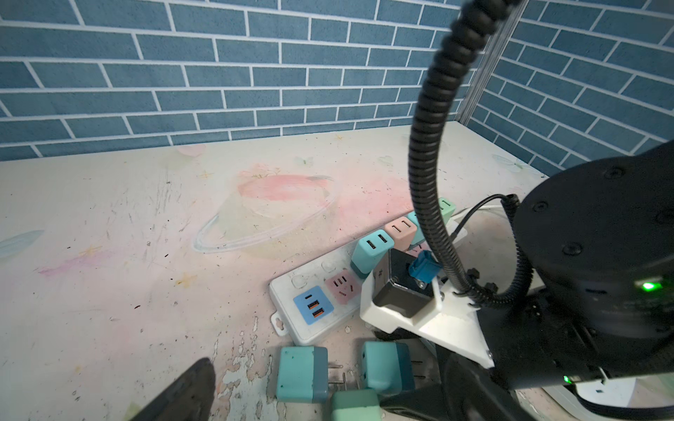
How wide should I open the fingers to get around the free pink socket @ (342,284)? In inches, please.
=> 1.4 in.
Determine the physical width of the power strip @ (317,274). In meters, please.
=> 0.080 m.
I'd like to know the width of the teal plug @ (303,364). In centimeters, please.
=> 4.6 cm.
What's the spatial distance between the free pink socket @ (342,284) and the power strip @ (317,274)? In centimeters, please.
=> 3.3 cm.
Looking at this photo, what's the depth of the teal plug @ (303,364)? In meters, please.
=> 0.226 m.
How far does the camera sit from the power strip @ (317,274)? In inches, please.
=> 11.4 in.
